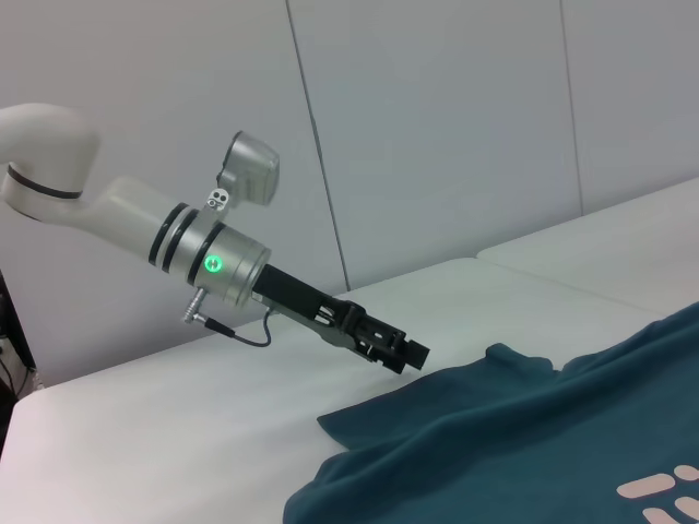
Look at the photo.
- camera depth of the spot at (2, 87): 30.2 inches
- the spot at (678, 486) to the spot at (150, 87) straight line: 27.7 inches
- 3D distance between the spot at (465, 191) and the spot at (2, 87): 24.3 inches
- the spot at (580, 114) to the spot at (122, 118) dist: 26.0 inches
